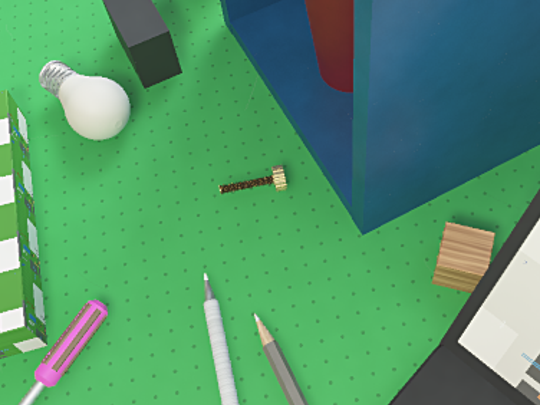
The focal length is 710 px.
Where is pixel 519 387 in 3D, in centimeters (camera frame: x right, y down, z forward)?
(14.9, 11.0, 41.8)

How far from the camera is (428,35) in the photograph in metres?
0.342

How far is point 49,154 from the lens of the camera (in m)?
0.561

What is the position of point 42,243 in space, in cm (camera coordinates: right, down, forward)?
(-16.4, 2.9, 52.3)

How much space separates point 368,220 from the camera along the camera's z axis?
48.5 cm

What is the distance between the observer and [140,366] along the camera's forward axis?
47.1 centimetres

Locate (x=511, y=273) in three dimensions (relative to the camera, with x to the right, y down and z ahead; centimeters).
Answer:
(13.9, 4.1, 40.0)

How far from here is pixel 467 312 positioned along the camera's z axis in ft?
1.402

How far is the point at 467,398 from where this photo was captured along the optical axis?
42.8 cm

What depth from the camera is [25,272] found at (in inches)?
18.82

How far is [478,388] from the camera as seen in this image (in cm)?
43.1

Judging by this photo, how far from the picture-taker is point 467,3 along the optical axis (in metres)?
0.336
